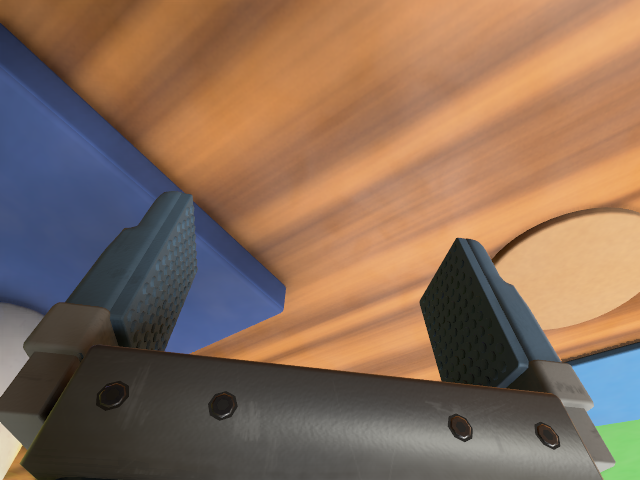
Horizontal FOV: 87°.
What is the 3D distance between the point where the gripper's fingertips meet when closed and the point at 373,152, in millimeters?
83

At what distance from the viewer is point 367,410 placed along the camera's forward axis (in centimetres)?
6.1

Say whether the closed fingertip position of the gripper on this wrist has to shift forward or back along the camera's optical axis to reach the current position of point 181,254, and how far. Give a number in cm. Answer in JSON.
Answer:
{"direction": "back", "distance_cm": 2.1}

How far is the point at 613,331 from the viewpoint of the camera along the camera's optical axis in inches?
11.41

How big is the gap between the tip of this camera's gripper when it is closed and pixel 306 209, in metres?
0.08

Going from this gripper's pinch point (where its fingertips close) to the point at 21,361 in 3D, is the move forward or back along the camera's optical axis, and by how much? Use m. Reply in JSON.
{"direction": "forward", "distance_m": 0.080}

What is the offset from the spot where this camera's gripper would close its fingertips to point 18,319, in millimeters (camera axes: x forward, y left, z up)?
(91, 199, -47)

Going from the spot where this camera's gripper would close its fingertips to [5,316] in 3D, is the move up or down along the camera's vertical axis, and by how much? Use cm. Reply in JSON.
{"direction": "down", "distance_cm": 4.4}

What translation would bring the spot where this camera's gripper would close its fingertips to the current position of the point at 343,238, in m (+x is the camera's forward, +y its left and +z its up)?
(0.094, -0.016, 0.007)

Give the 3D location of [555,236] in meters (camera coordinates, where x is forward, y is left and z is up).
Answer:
(0.216, -0.151, 0.002)

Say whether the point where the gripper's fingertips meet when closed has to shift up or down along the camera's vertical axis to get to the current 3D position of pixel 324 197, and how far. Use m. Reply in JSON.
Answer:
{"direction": "up", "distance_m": 0.032}

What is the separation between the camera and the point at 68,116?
0.15m

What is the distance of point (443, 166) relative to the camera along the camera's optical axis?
19.1 centimetres

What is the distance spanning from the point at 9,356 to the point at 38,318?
29mm

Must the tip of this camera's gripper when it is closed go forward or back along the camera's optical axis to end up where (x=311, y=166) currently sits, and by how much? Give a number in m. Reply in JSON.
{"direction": "forward", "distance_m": 0.061}

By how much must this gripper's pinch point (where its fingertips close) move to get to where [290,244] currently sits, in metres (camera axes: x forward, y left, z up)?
(0.098, 0.020, 0.003)

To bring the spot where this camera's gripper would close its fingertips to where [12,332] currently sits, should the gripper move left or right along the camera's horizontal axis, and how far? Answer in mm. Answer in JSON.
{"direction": "left", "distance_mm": 197}

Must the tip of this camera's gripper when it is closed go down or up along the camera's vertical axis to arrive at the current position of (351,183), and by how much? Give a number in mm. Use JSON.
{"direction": "up", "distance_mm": 39}

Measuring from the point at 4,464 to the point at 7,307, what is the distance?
0.09 meters
